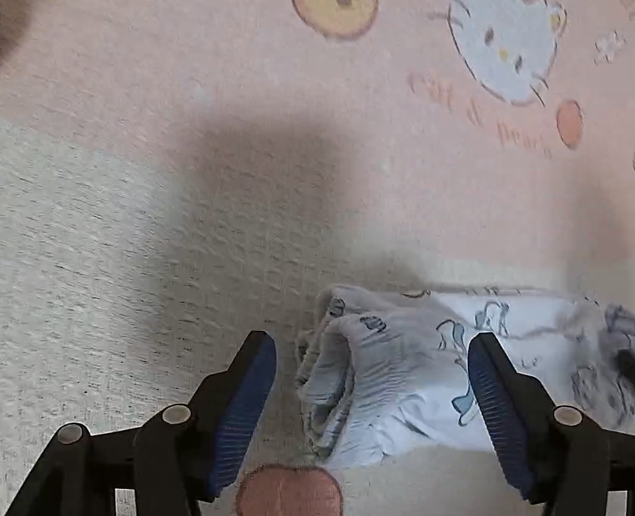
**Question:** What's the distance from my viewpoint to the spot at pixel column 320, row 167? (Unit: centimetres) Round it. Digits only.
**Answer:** 23

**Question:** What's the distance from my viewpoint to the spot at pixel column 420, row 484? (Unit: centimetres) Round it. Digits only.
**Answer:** 20

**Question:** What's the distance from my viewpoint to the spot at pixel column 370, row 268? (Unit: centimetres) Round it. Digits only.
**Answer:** 22

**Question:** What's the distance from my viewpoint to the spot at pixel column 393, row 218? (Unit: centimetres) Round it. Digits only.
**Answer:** 24

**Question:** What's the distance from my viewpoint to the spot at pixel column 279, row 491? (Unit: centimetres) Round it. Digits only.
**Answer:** 16

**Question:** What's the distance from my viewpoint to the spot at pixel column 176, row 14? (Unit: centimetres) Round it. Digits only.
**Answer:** 20

